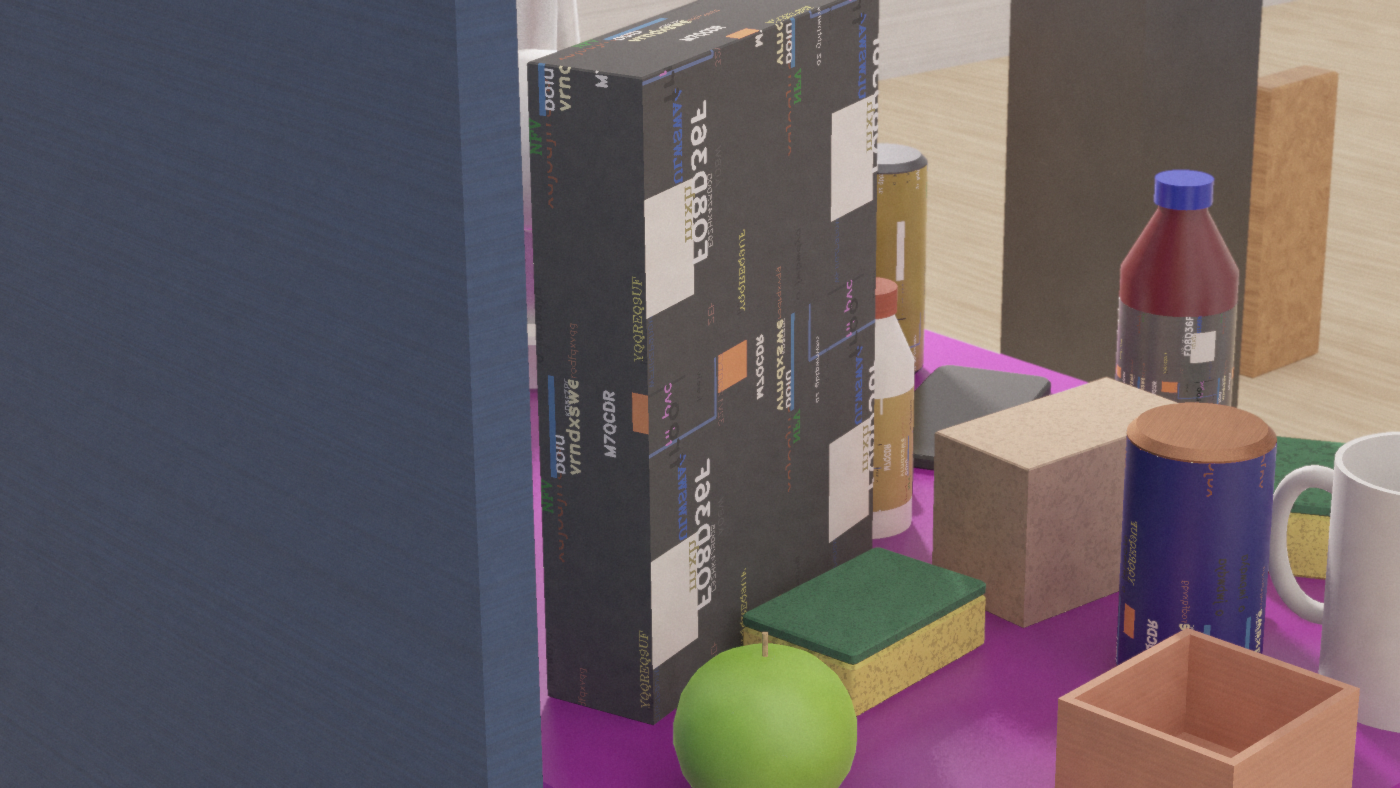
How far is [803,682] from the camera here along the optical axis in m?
1.113

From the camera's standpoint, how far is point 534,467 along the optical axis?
4.948ft

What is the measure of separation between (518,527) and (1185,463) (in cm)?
49.9

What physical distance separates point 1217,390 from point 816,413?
0.267 metres

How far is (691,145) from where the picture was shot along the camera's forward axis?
1.159m

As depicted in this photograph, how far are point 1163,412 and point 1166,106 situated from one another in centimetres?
149.9

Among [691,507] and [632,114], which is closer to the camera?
[632,114]

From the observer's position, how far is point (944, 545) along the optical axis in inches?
52.78

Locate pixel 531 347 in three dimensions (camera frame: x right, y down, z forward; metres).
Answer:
(-0.098, -0.027, 1.605)

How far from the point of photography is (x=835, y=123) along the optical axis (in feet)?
4.156

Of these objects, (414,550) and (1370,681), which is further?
(1370,681)

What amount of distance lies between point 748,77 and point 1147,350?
0.353 meters

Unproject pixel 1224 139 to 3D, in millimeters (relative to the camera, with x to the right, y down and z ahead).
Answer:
(528, -256, 2764)

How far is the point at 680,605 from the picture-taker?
1220 millimetres

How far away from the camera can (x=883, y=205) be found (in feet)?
5.203

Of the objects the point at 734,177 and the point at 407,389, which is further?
the point at 734,177

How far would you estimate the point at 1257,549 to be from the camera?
121.6cm

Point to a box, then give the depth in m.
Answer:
(1037, 499), 1.290 m
